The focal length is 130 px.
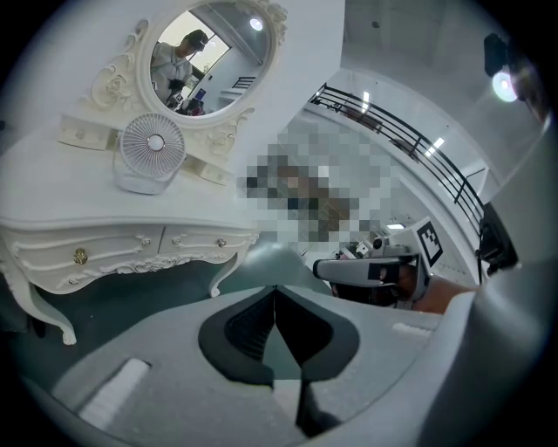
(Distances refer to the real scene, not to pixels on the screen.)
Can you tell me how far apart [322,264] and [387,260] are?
8.0cm

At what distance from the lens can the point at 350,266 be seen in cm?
13.1

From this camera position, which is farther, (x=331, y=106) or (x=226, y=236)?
(x=331, y=106)

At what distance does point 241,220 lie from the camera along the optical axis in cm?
49.5

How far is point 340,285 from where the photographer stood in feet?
0.546

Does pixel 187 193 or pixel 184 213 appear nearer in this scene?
pixel 184 213

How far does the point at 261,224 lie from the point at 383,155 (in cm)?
274.9

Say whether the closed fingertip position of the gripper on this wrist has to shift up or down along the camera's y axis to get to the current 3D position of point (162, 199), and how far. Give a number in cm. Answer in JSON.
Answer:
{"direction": "up", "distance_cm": 11.2}

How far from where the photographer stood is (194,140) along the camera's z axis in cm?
47.7

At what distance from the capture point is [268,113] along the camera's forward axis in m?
0.645

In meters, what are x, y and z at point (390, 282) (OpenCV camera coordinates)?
(0.137, 0.073, 0.123)

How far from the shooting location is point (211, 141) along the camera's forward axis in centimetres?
53.6

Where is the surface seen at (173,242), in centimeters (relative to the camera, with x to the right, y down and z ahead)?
(-29.7, 5.7, 31.5)

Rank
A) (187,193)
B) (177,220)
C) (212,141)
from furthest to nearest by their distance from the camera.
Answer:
(212,141) → (187,193) → (177,220)

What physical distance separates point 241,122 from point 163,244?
0.645 meters

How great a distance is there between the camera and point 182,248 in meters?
0.359

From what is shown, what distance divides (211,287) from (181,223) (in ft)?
2.501

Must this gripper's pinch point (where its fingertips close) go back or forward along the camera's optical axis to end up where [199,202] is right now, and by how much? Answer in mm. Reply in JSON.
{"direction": "forward", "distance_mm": 276}

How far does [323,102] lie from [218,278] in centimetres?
425.1

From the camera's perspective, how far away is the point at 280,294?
0.094 m

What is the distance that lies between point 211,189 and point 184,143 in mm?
273

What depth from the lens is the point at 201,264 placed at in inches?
41.44

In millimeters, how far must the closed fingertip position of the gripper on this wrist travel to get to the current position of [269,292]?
21

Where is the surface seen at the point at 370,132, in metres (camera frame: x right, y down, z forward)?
(1.844, -1.781, 1.975)

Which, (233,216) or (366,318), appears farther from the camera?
(233,216)

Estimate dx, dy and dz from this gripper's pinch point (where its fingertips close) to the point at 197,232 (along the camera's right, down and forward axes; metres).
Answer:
(-0.250, -0.022, 0.252)

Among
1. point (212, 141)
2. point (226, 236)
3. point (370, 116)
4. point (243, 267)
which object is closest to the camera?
point (226, 236)
